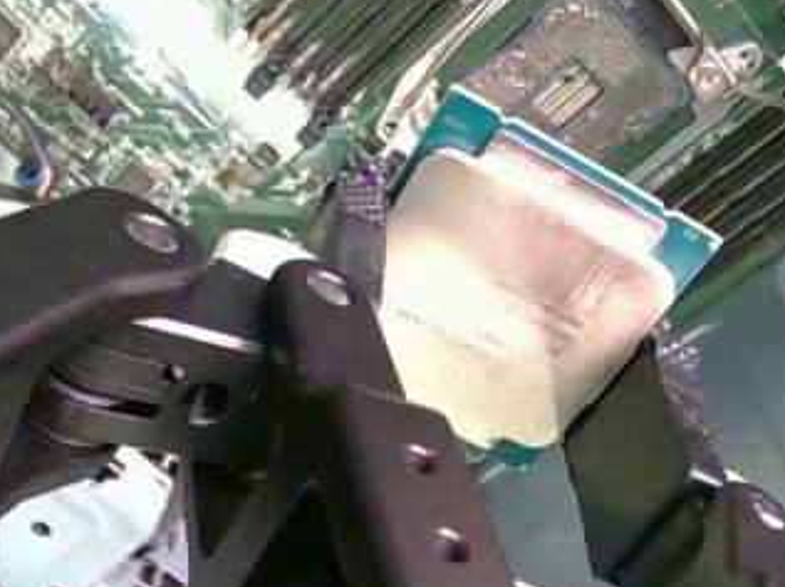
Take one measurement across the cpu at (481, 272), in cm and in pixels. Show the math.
True span ≈ 4.3 cm
Edge pixels: (386, 215), (626, 359)
Span in pixels = √((626 − 386)² + (359 − 215)²) = 280 px
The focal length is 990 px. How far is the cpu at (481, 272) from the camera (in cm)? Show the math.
Distance = focal length × true span ÷ span in pixels = 990 × 4.3 ÷ 280 = 15.2 cm
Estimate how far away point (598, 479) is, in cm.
14.6
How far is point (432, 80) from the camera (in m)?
0.297
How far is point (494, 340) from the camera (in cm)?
14.8
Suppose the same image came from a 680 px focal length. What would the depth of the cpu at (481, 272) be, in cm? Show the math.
Distance = focal length × true span ÷ span in pixels = 680 × 4.3 ÷ 280 = 10.4 cm
